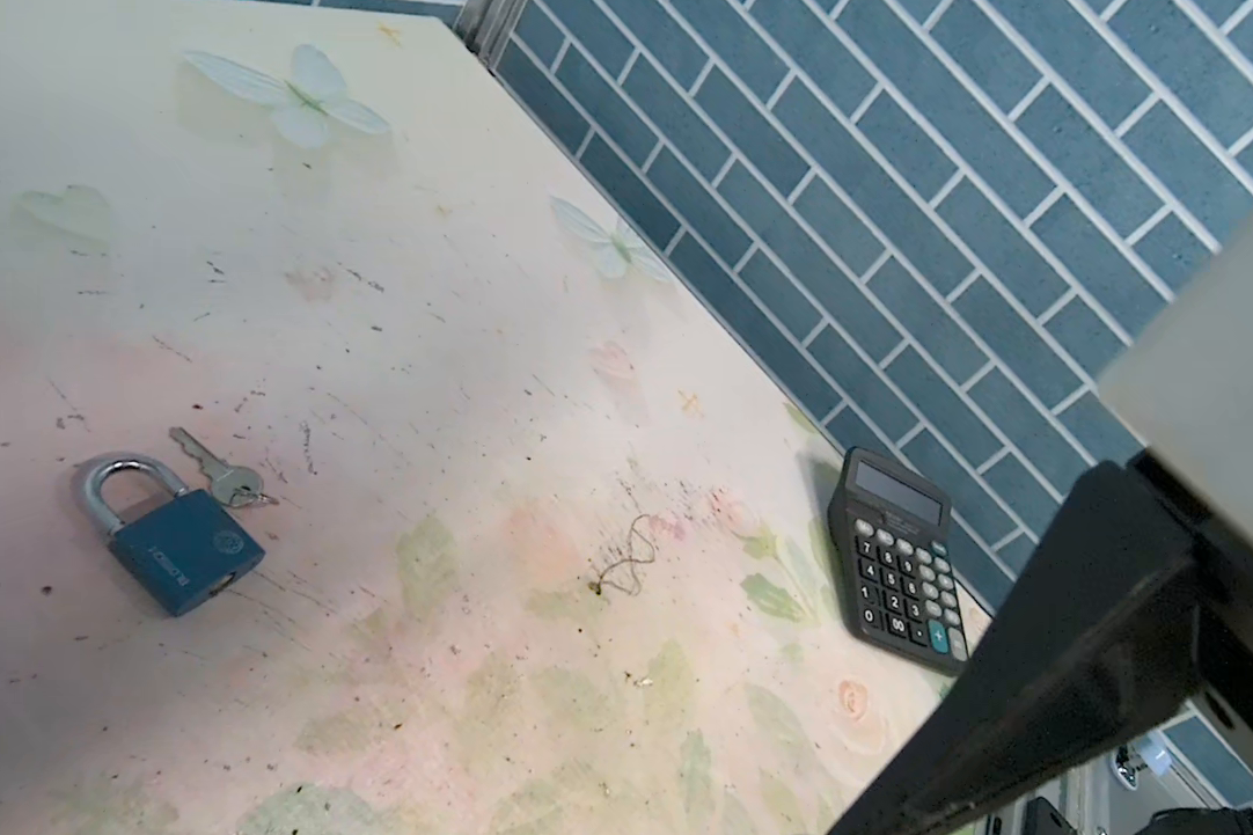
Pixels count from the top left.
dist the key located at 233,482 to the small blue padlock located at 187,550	1.7 inches
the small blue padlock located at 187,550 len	2.7 inches
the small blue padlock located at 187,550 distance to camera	11.5 inches
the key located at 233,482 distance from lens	13.0 inches
